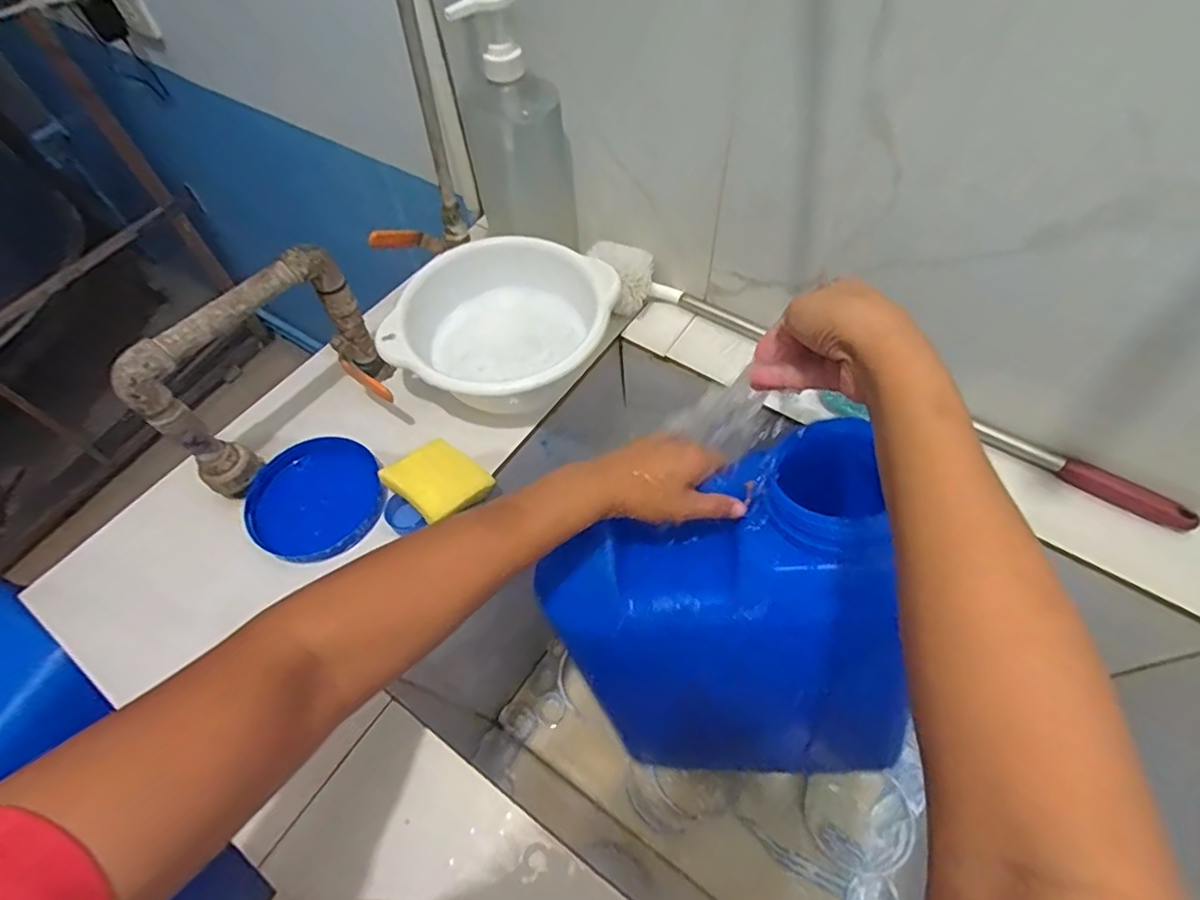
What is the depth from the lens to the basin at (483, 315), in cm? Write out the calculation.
Opposite edges: (417, 272), (591, 362)
True size across the view ~ 19.9 cm
Size in the image = sqrt((591 - 417)**2 + (362 - 272)**2) = 196 px
Focal length ~ 580 px
Depth = focal length * true size / size in the image = 580 * 19.9 / 196 = 58.9 cm
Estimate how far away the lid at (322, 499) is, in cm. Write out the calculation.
Opposite edges: (244, 499), (384, 499)
True size across the view ~ 13.0 cm
Size in the image = 384 - 244 = 140 px
Depth = focal length * true size / size in the image = 580 * 13.0 / 140 = 53.9 cm
